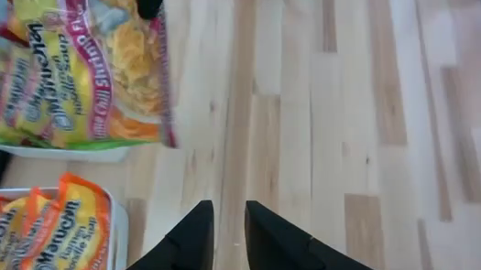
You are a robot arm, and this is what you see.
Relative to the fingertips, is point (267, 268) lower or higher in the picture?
lower
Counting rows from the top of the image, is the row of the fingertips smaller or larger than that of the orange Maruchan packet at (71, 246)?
smaller
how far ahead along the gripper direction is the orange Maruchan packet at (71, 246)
151 mm
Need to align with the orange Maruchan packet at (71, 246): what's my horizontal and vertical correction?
140 mm to the left, 124 mm down
